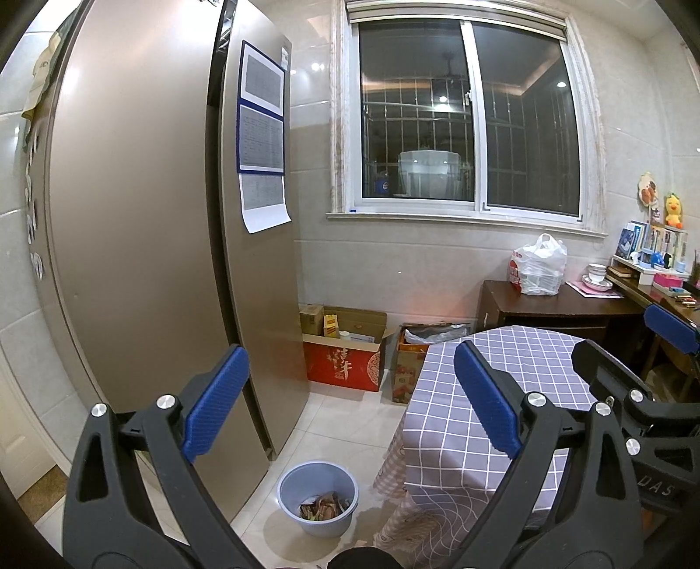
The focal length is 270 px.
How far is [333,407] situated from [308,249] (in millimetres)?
874

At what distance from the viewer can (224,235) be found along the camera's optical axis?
0.656m

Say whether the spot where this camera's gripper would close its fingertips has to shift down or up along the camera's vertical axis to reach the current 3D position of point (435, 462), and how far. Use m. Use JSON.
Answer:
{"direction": "down", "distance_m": 0.252}

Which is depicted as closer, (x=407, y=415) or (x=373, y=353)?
(x=407, y=415)

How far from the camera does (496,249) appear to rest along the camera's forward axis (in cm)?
121.8

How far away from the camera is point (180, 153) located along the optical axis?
45.9cm

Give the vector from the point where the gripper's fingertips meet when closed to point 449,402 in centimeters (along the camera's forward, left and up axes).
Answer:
(28.7, -17.3, -20.1)

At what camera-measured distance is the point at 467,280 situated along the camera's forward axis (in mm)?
1301

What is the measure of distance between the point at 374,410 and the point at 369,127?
152.8 cm

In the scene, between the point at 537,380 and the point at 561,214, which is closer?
the point at 537,380

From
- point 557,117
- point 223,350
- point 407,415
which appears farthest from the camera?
point 557,117

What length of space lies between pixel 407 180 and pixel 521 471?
150.3cm

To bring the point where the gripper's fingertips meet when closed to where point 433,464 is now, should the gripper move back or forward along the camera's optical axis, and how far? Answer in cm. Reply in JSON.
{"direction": "forward", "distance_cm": 18.2}

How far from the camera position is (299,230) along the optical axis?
4.875 ft

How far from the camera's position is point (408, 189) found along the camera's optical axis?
1.429 m

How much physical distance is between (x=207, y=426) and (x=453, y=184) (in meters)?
1.504

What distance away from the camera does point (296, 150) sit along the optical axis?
4.474ft

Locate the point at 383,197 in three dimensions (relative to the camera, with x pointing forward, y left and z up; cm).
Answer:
(147.0, -17.3, 40.7)

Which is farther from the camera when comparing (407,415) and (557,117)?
(557,117)

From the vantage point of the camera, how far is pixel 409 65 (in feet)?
3.860

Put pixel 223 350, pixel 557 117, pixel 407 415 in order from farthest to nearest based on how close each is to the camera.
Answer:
pixel 557 117 > pixel 223 350 > pixel 407 415

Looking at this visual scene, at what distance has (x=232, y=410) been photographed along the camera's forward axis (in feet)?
2.275

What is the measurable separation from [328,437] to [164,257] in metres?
1.047

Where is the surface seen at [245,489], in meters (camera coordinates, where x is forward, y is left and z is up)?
(0.688, 0.399, -0.814)

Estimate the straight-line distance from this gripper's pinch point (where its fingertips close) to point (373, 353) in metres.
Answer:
1.232

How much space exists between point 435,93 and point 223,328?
148.8cm

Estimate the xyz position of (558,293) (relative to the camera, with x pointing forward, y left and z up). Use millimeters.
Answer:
(1014, -981, -109)
